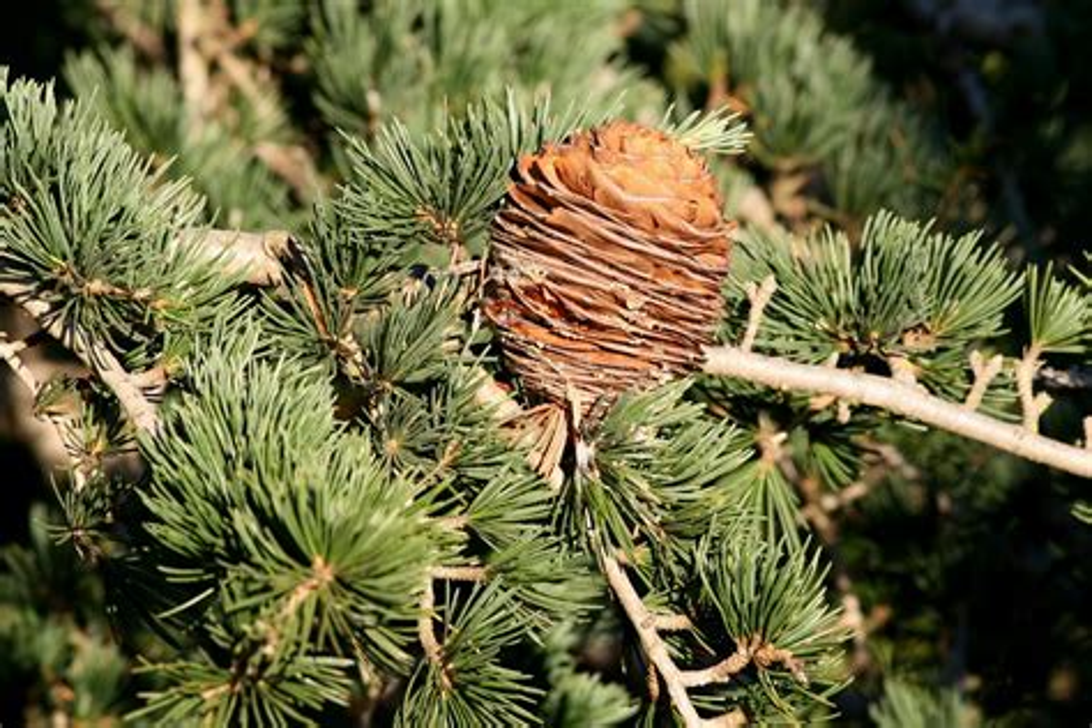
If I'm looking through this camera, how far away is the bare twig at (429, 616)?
597 mm

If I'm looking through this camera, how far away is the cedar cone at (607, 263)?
631 mm

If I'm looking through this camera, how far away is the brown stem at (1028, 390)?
696 mm

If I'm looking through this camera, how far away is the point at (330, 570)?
562 mm

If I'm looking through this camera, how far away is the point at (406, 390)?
648 mm

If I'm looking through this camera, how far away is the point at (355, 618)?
567 mm

